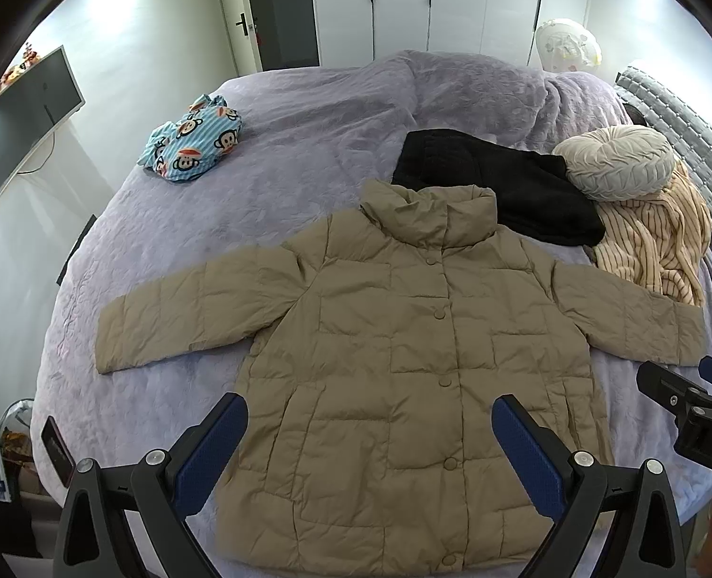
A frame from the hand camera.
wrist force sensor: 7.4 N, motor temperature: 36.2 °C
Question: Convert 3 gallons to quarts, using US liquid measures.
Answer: 12 quarts

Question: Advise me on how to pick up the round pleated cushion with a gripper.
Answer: Open the jaws wide and squeeze its soft sides gently so the fabric isn't snagged.

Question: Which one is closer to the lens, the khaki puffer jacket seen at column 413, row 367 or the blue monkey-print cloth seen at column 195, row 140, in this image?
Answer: the khaki puffer jacket

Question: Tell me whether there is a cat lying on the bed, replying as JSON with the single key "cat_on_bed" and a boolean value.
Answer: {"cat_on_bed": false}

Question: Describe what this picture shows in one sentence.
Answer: A khaki puffer jacket is laid out with its sleeves spread on a fuzzy lilac bed, with a black garment, a round cushion and a blue monkey-print cloth nearby and black gripper fingers in the foreground.

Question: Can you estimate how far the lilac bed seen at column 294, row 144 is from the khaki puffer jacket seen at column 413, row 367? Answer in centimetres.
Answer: 62.9 centimeters

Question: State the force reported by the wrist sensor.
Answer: 7.4 N

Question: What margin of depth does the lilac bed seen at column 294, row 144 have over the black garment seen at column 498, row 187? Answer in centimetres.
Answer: 15.8 centimeters

